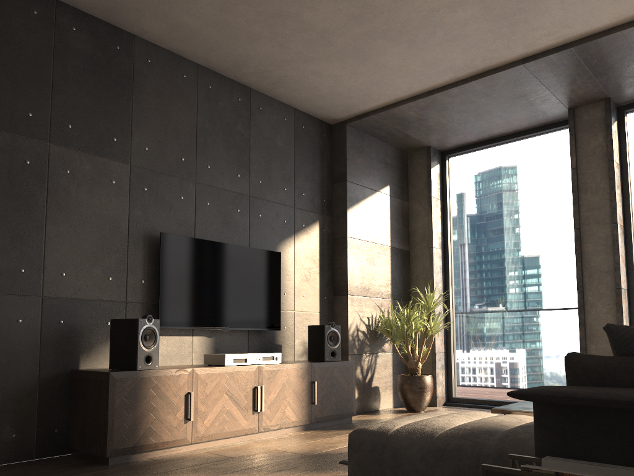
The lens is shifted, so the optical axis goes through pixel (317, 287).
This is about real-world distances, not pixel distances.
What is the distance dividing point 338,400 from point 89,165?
2765mm

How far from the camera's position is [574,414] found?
5.83ft

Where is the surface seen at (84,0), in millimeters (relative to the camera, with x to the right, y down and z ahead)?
(-1591, -1967, 3741)

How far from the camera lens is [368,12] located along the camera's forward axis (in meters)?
3.89

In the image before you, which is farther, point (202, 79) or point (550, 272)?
point (550, 272)

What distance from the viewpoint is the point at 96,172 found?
3.85 meters

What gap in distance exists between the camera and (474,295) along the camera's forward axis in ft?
20.4

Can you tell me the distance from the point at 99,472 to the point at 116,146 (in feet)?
7.43

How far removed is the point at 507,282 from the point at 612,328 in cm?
434

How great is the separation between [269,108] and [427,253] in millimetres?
2471

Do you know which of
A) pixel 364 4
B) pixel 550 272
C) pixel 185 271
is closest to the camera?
pixel 364 4

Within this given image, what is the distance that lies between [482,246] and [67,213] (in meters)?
4.36

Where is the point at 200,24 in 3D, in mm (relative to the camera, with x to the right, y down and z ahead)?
(-860, -1941, 4030)

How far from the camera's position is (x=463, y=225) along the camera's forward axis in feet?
20.9

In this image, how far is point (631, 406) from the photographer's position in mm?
1533

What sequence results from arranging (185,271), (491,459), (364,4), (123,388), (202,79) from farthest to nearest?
(202,79)
(185,271)
(364,4)
(123,388)
(491,459)

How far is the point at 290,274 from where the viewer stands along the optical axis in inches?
207

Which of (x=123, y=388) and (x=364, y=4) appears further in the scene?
(x=364, y=4)

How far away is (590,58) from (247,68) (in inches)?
111

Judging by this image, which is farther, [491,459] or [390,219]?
[390,219]

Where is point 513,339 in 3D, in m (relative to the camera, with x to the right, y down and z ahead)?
(2.12, 0.56, 5.89)

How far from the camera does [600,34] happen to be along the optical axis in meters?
4.14

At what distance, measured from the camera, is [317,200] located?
562cm
